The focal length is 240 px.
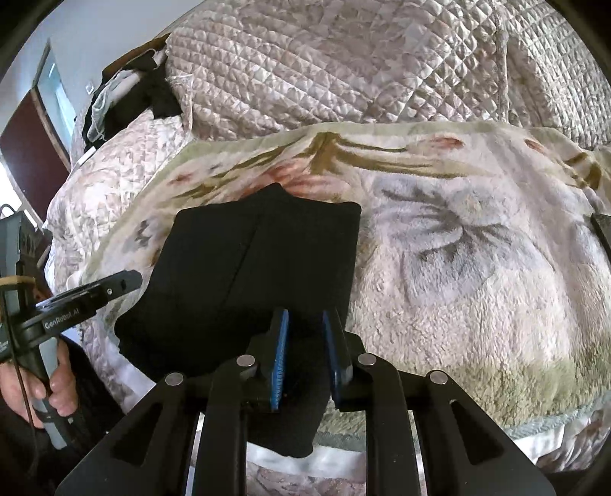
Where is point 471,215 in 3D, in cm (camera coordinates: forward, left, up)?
(18.5, -16.4, 3.9)

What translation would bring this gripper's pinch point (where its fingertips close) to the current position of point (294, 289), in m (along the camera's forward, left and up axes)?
(0.026, 0.007, 0.014)

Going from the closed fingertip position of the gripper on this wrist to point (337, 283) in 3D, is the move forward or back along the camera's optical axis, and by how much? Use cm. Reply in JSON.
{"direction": "forward", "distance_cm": 2.6}

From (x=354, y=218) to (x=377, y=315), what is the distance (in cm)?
8.6

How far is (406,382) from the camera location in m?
0.069

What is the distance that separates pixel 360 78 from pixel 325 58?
89mm

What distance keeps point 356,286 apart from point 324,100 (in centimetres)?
43.4

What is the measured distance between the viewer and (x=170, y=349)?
5.51 inches

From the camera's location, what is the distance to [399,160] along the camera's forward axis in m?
0.283

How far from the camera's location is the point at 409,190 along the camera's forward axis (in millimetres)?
230

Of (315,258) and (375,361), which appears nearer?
(375,361)

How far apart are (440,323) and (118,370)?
28.5 cm

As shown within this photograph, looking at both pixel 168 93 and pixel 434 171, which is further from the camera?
pixel 168 93

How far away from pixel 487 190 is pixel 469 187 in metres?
0.024

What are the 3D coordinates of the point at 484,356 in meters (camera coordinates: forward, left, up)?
(0.105, -0.113, -0.064)

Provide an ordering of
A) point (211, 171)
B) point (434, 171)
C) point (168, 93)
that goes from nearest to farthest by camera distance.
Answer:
point (434, 171), point (211, 171), point (168, 93)

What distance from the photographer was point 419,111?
14.71 inches

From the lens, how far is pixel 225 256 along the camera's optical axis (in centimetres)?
18.5

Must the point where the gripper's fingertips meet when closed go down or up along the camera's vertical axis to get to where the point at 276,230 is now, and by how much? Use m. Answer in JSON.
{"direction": "up", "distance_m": 0.057}

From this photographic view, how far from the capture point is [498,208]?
180 mm

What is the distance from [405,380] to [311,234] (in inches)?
5.20

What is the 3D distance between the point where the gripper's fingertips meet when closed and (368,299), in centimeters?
5.3

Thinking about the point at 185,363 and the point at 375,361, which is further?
the point at 185,363

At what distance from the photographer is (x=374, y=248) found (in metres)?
0.188

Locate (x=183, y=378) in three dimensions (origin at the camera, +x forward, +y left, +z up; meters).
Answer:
(0.065, 0.042, -0.043)

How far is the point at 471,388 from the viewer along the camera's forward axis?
96 millimetres

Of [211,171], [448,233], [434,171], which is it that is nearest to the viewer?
[448,233]
